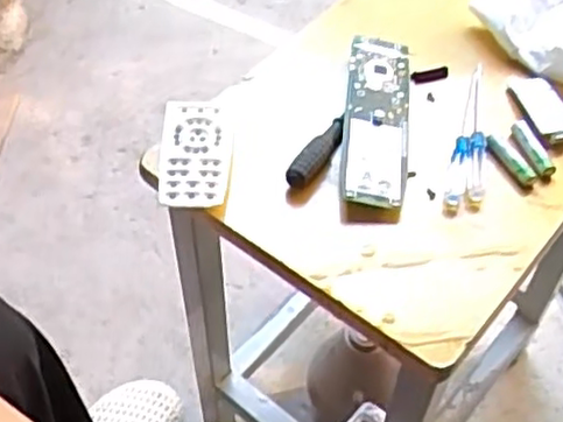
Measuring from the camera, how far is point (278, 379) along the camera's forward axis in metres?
0.890

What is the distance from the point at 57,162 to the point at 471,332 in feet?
2.560

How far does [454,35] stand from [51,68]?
2.539 feet

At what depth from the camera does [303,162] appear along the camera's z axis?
1.572 ft

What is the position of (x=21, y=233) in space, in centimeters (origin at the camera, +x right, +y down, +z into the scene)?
(-33.9, 3.0, 101.3)

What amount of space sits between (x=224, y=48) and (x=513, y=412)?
26.73 inches

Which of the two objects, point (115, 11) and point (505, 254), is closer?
point (505, 254)

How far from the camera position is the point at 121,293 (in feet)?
3.096

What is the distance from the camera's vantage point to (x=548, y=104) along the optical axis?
51.9cm

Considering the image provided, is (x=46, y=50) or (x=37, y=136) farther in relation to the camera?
(x=46, y=50)

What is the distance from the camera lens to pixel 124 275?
0.965 m

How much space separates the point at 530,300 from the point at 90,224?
56.0 cm

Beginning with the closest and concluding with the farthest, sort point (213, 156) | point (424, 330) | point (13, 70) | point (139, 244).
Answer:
point (424, 330) → point (213, 156) → point (139, 244) → point (13, 70)

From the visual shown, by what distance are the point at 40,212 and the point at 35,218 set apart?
0.010 m

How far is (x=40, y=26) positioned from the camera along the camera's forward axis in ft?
4.134

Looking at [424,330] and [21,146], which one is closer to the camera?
[424,330]

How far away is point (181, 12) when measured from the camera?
1.270 meters

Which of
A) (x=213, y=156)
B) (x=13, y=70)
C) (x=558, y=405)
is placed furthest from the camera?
(x=13, y=70)

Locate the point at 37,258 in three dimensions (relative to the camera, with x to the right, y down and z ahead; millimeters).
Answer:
(-311, 60, 991)

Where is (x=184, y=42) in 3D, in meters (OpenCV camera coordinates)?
(-0.150, -0.262, 1.211)

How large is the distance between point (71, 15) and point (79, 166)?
0.332 metres

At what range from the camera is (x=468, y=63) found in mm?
560

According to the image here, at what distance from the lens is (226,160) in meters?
0.487
